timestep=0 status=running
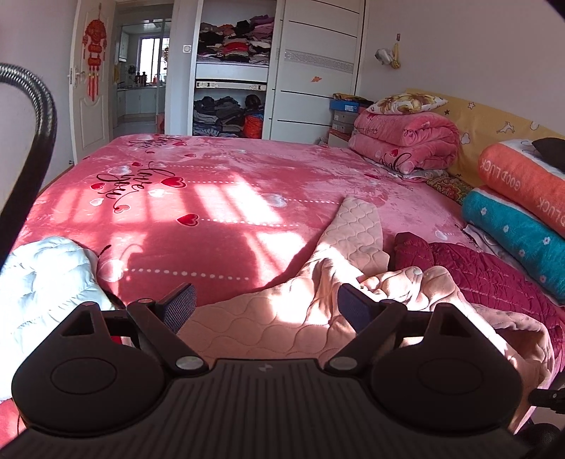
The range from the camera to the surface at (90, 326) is 0.08 m.
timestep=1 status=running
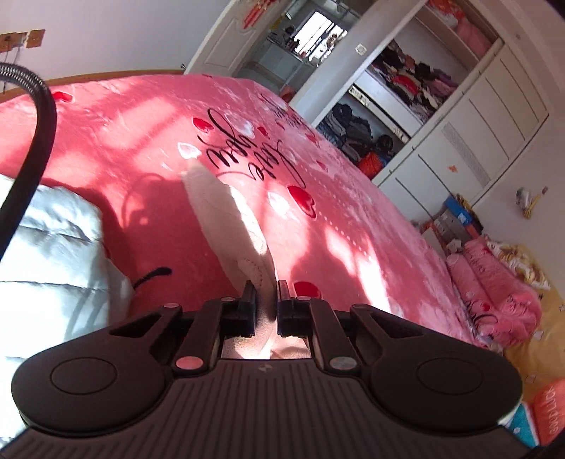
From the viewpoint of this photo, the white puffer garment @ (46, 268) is 0.11 m away.
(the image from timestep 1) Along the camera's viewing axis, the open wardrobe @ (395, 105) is 1.81 m out.
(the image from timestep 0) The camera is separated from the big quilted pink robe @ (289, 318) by 0.34 m.
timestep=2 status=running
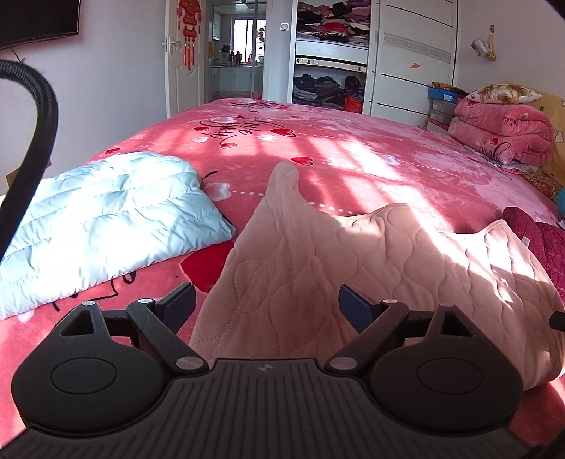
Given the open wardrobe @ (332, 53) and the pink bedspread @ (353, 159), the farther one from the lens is the open wardrobe.
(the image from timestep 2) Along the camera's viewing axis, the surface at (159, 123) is 0.83 m out.
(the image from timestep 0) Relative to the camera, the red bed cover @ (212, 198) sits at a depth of 0.68 m.
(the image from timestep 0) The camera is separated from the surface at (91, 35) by 1.48 m.
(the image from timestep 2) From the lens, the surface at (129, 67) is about 1.52 m away.
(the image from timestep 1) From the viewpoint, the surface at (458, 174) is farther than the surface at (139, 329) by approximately 1.77 m.
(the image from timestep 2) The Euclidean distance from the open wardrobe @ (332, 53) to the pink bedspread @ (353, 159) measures 1.99 m.
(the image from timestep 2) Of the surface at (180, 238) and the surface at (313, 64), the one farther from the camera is the surface at (313, 64).
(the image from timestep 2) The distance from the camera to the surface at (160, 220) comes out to 0.28 m.
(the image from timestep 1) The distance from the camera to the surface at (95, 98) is 0.32 m.
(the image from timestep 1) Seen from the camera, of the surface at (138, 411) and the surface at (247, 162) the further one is the surface at (247, 162).
